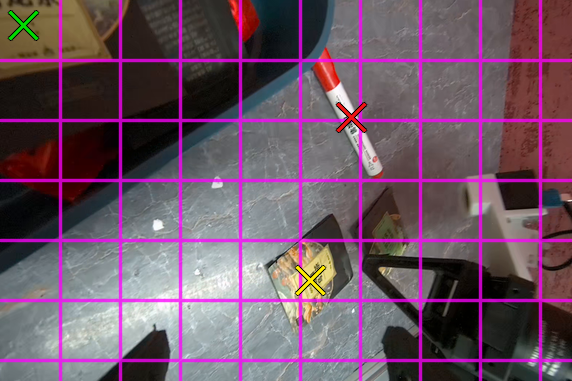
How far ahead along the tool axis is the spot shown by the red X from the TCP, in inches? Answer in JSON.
{"result_in": 7.1}

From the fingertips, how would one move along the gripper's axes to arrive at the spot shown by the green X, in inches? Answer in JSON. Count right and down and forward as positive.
{"right_in": -3.1, "down_in": -3.9, "forward_in": 1.2}

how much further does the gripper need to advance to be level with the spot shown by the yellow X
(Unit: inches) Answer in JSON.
{"result_in": 4.7}

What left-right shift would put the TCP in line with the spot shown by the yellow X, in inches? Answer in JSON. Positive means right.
{"right_in": 1.3}

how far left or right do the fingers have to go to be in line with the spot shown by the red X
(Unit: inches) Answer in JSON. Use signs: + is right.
{"right_in": 2.7}

